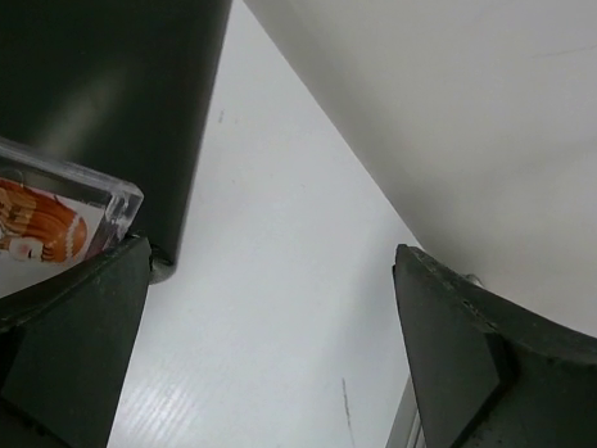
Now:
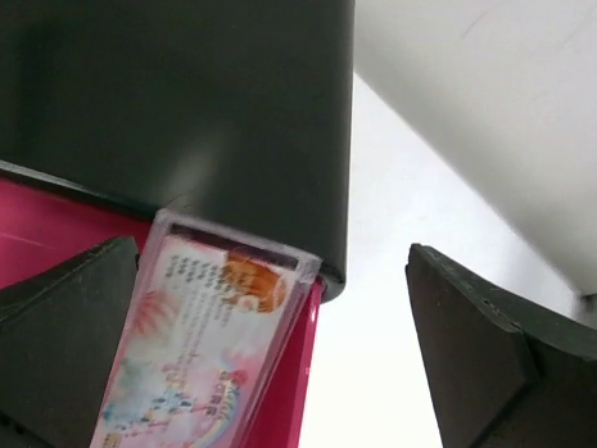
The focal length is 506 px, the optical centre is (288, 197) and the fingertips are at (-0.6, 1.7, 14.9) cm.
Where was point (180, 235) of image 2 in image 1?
out of view
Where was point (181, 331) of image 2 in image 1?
out of view
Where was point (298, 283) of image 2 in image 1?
[106, 222]
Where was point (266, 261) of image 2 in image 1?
[55, 191]
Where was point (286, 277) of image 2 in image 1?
[88, 215]
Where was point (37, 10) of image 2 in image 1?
out of view
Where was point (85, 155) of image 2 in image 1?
out of view
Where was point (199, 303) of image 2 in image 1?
out of view
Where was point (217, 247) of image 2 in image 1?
out of view
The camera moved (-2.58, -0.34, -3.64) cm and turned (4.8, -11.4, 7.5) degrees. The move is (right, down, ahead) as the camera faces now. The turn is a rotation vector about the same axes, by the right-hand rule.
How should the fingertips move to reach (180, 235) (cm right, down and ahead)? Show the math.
Same point in image 1: out of view, so can't triangulate
Depth by eye ≈ 16.8 cm
Right of the camera = (x - centre x) · depth / focal length = (180 - 288) · 16.8 / 506 = -3.6 cm
Down from the camera = (y - centre y) · depth / focal length = (235 - 197) · 16.8 / 506 = 1.3 cm
Offset = (right, down, depth) - fingertips = (-3.6, 1.3, 16.8) - (-0.6, 1.7, 14.9) = (-3.0, -0.4, 1.9) cm
Would closing now pinch that exact spot? maybe
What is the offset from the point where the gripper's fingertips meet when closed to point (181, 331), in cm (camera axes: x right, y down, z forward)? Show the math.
Same point in image 1: out of view, so can't triangulate
Depth by eye ≈ 17.3 cm
Right of the camera = (x - centre x) · depth / focal length = (181 - 288) · 17.3 / 506 = -3.7 cm
Down from the camera = (y - centre y) · depth / focal length = (331 - 197) · 17.3 / 506 = 4.6 cm
Offset = (right, down, depth) - fingertips = (-3.7, 4.6, 17.3) - (-0.6, 1.7, 14.9) = (-3.1, 2.9, 2.4) cm
Would closing now pinch that exact spot? no
